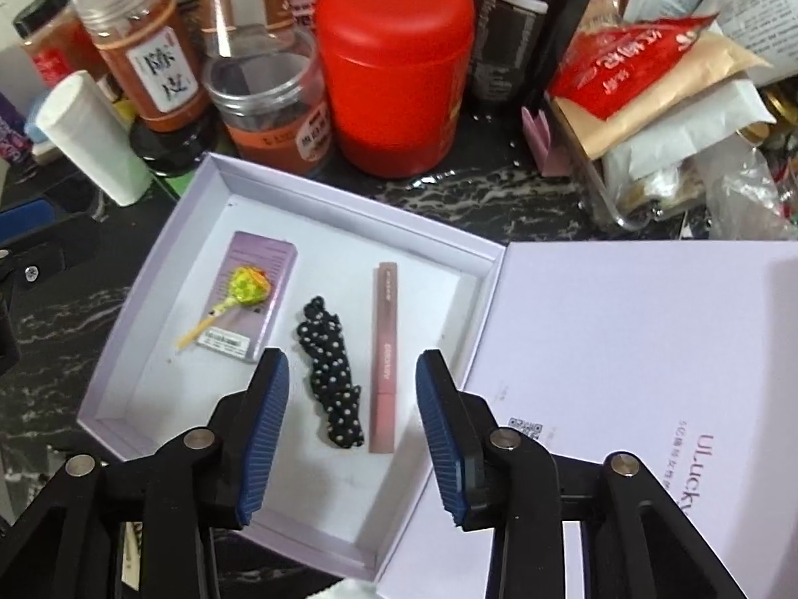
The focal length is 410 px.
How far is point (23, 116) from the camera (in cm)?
35.8
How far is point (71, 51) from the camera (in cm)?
28.4
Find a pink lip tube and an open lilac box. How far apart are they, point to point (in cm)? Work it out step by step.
Pink lip tube: pixel (385, 356), depth ≈ 26.3 cm
Open lilac box: pixel (353, 206), depth ≈ 27.6 cm
Offset in the image plane ≈ 10.1 cm
Depth offset = 27.6 − 26.3 = 1.3 cm
Total distance = √(offset in the image plane² + depth offset²) = √(10.1² + 1.3²) = 10.2 cm
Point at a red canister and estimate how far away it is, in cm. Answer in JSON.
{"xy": [395, 63], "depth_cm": 21.5}
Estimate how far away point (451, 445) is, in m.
0.077
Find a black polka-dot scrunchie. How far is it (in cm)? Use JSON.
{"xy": [330, 369], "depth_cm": 25.4}
